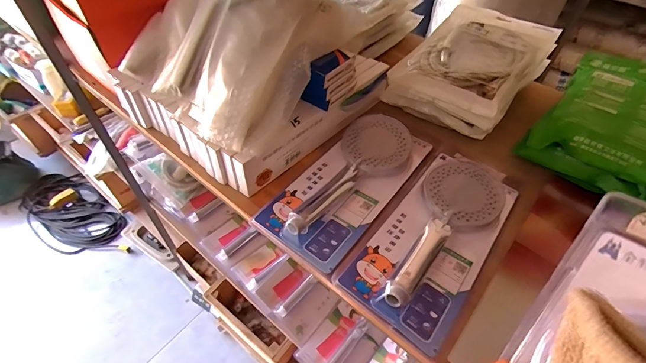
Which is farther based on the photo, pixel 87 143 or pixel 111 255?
pixel 111 255

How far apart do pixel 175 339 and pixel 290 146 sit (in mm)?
1298

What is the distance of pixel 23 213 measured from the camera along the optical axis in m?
1.897

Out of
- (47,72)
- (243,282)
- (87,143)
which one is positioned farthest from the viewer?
(47,72)

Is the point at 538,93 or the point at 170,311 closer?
the point at 538,93

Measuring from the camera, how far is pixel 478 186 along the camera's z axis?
482mm

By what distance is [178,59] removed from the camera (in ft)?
1.574

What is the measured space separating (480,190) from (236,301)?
100.7 cm

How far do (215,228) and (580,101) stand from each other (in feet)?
3.018

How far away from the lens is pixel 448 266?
1.407 ft

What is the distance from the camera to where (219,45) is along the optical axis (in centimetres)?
44.1

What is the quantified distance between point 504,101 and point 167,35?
529 mm

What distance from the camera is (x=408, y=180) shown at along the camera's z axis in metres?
0.525

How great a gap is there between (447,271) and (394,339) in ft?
0.362

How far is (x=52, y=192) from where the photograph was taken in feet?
6.298

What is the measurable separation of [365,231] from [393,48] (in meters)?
0.516

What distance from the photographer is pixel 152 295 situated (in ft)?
5.123

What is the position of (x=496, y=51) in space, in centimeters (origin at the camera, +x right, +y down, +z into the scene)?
(30.4, -22.7, 60.6)

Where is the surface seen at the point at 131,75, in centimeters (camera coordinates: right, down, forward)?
(-29.8, -16.5, 53.7)

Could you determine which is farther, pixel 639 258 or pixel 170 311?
pixel 170 311

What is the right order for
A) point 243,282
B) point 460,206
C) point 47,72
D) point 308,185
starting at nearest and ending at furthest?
point 460,206 → point 308,185 → point 243,282 → point 47,72

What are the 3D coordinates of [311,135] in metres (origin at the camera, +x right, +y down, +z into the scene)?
(-0.018, -0.071, 0.533)

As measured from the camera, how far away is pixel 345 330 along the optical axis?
84.3cm
